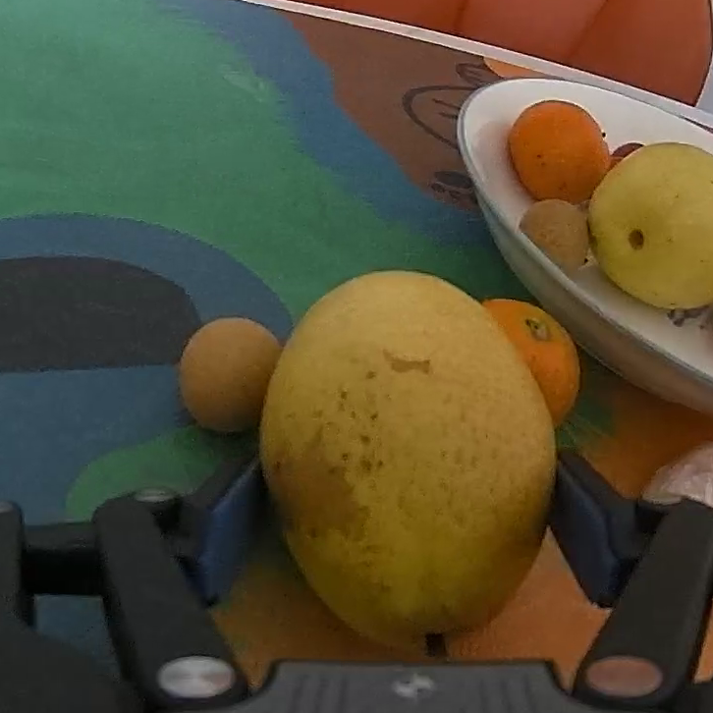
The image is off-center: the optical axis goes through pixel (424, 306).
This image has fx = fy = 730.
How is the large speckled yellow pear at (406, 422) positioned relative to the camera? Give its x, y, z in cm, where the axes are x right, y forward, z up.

(-0.1, 11.9, -2.2)

